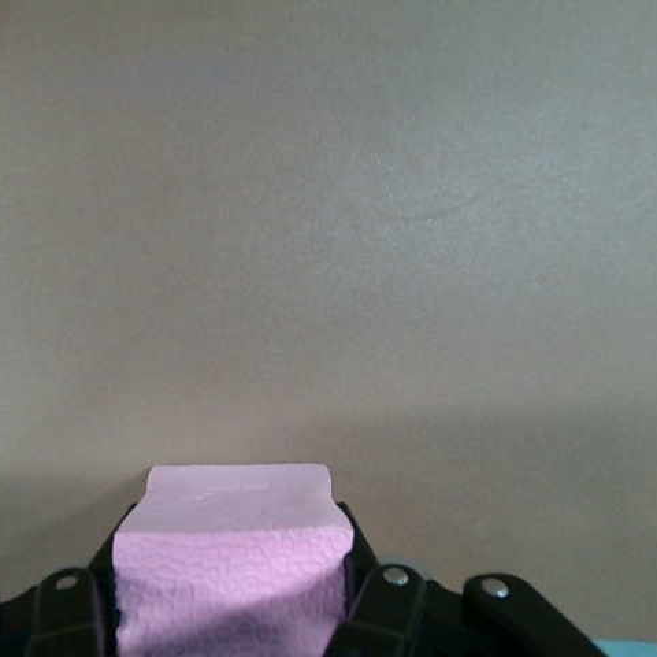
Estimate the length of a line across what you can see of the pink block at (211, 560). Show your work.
True size ≈ 5.0 cm
Endpoints: (114, 560), (342, 560)
Apparent size = 342 − 114 = 228 px
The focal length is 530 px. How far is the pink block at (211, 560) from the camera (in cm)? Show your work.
Depth = focal length × true size / apparent size = 530 × 5.0 / 228 = 11.6 cm
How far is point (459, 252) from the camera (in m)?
0.193
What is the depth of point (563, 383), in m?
0.194
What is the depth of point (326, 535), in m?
0.118
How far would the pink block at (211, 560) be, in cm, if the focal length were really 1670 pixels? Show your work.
Depth = focal length × true size / apparent size = 1670 × 5.0 / 228 = 36.6 cm
